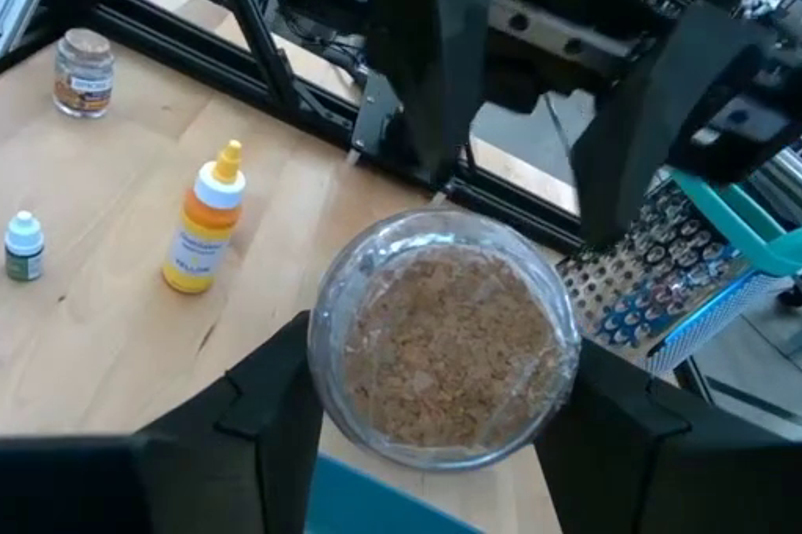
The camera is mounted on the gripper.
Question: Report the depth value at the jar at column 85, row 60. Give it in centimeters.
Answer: ~38.7 centimeters

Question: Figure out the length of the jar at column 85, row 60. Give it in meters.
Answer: ~0.066 meters

